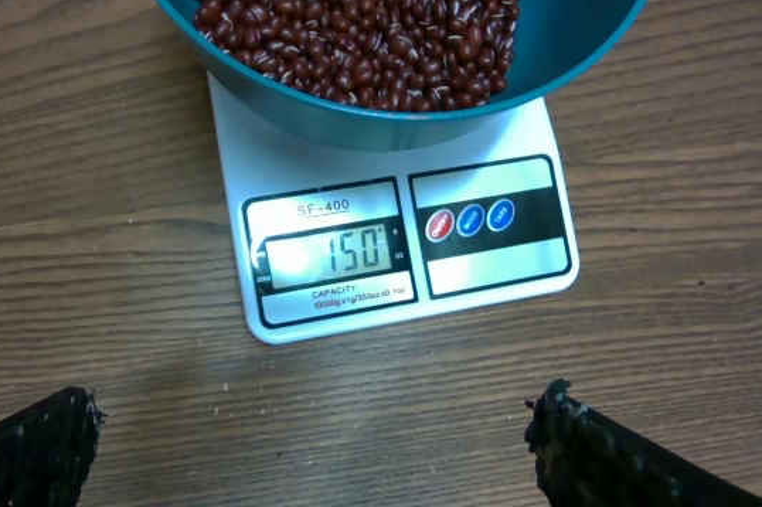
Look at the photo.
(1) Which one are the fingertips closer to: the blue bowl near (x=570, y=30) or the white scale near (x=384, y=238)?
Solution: The answer is the white scale.
